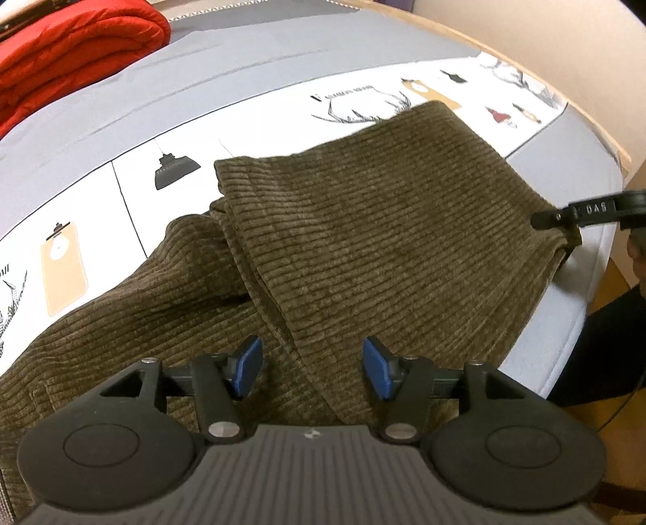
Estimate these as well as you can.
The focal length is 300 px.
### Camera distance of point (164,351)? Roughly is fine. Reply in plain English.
It's about 18 centimeters away.

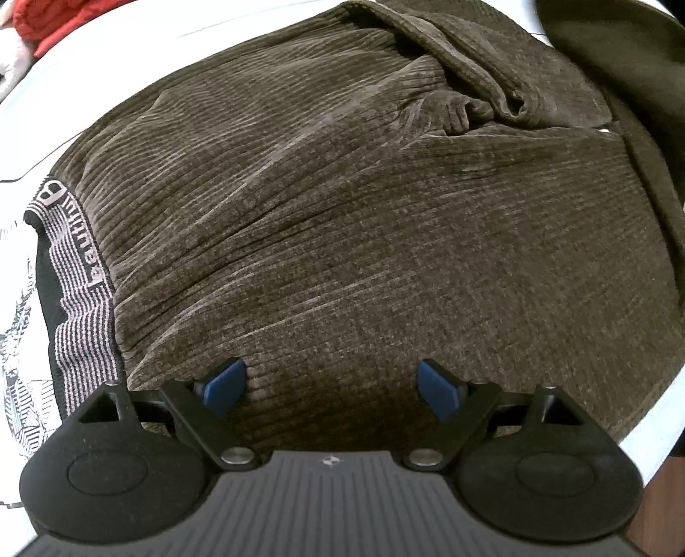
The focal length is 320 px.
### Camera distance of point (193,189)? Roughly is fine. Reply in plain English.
It's about 18 centimeters away.

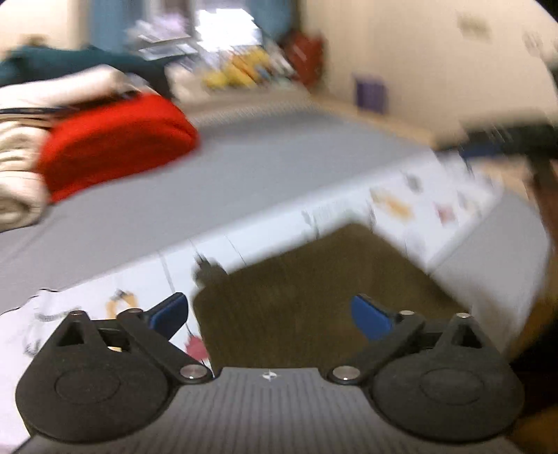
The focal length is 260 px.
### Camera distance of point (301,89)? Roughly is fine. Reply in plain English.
It's about 146 centimeters away.

